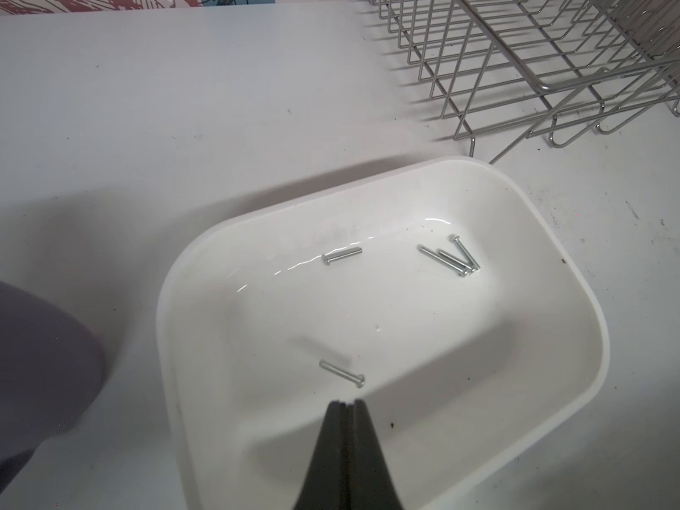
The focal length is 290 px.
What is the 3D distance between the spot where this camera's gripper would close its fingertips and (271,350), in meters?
0.121

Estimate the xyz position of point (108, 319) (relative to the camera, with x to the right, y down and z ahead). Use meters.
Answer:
(-0.160, 0.042, 0.203)

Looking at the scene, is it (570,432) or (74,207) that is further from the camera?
(74,207)

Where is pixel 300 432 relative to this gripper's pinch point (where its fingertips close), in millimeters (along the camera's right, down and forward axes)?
(-28, 59, 93)

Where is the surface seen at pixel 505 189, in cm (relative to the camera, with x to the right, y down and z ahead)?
(12.2, -4.5, 20.7)

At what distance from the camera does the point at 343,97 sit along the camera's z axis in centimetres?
31.2

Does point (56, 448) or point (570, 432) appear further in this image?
point (570, 432)

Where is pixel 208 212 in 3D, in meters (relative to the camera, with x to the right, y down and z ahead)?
(-0.110, -0.034, 0.242)

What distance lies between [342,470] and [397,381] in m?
0.149

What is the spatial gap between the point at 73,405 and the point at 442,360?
0.760ft

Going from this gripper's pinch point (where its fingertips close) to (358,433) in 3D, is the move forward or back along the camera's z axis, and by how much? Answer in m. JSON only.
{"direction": "back", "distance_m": 0.018}

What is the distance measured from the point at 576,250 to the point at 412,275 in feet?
0.567

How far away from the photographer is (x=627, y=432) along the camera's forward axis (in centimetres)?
21.4

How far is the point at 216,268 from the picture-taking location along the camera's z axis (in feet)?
0.588

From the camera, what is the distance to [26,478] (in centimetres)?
16.8

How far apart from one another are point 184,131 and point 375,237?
0.662 feet

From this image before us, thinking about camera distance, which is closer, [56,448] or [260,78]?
[56,448]

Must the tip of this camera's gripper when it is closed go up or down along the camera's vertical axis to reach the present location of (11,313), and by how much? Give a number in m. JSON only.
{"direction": "up", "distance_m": 0.025}

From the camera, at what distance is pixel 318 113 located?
11.77 inches

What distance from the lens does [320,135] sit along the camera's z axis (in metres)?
0.288

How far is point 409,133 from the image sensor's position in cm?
30.3

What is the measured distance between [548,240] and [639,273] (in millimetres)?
170

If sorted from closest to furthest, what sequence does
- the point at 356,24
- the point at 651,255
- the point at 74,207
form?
the point at 74,207
the point at 651,255
the point at 356,24

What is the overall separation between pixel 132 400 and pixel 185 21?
0.370 m

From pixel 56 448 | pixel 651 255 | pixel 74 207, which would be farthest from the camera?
pixel 651 255

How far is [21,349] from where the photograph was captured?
12.3 centimetres

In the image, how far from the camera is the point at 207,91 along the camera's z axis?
29.3 cm
